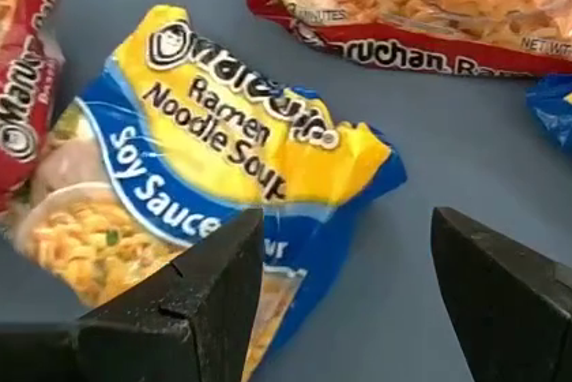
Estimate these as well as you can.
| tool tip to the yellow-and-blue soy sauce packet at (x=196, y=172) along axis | 0.03 metres |
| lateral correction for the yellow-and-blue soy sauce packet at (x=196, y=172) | left |
